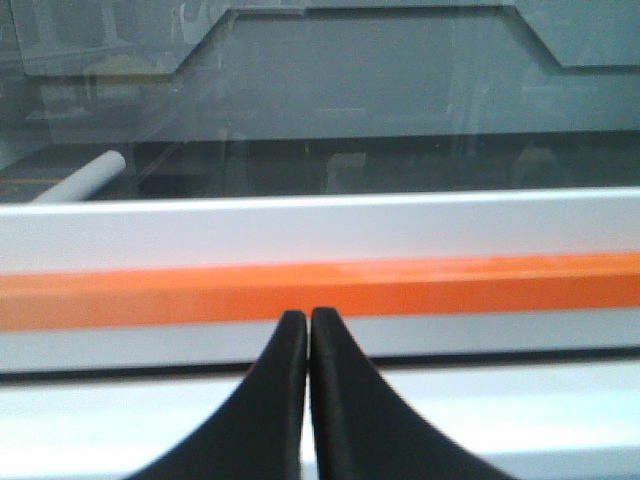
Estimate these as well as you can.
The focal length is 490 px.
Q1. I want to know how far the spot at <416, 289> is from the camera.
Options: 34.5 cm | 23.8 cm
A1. 23.8 cm

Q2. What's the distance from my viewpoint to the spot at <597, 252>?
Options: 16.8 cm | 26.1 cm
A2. 26.1 cm

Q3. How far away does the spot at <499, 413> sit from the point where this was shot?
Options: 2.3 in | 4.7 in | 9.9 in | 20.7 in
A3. 9.9 in

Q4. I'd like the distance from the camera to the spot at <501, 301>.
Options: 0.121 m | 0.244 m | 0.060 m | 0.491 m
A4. 0.244 m

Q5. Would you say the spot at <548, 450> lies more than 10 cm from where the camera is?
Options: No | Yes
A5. Yes

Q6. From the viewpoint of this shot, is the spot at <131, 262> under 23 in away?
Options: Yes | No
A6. Yes

